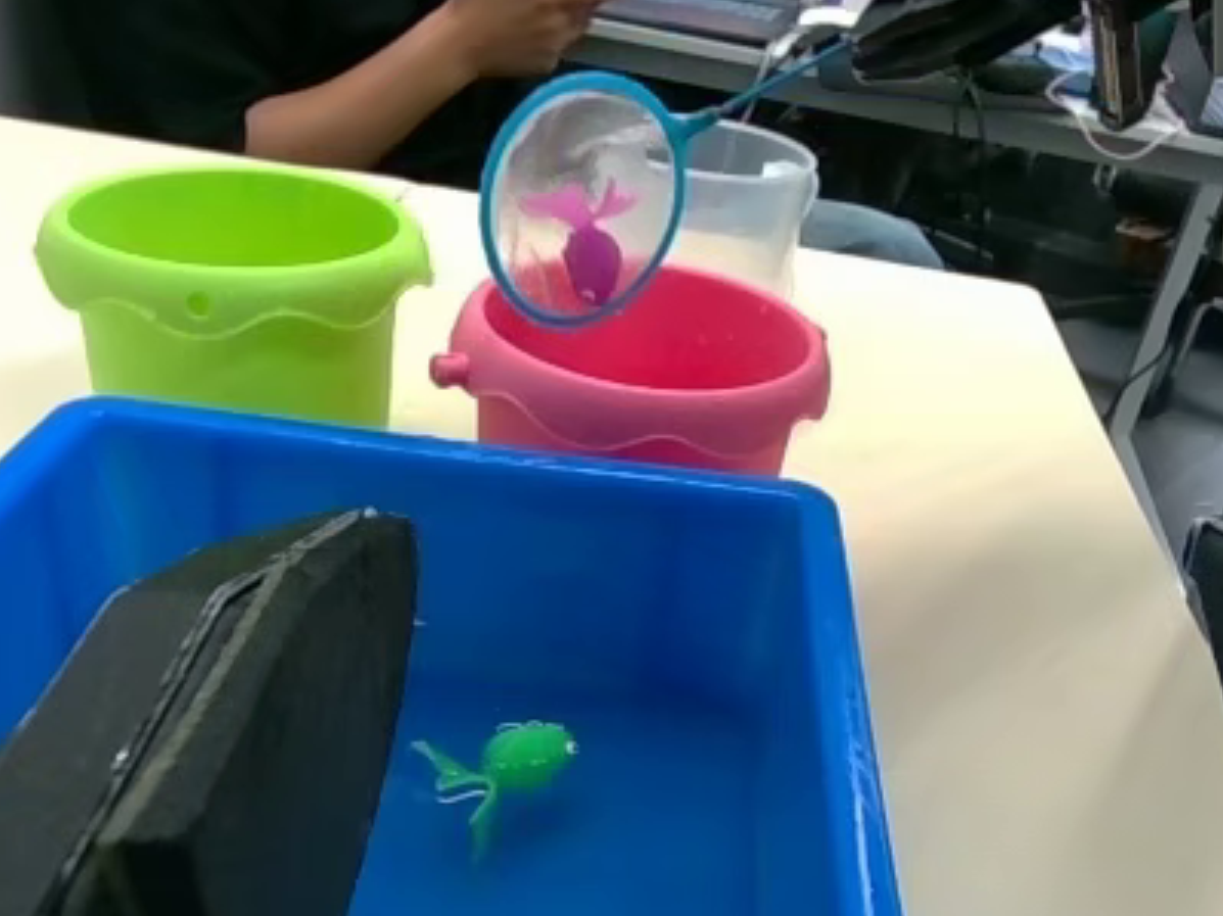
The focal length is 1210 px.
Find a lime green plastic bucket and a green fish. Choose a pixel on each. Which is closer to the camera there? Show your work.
Lime green plastic bucket: pixel (225, 286), depth ~ 34.0 cm
Green fish: pixel (522, 755), depth ~ 27.6 cm
Comparison: 27.6 < 34.0
Closer to the camera: green fish
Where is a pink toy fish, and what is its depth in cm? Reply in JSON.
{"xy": [593, 255], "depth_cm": 36.0}
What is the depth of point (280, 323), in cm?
34.9
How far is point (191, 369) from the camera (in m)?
0.353
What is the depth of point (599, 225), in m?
0.357
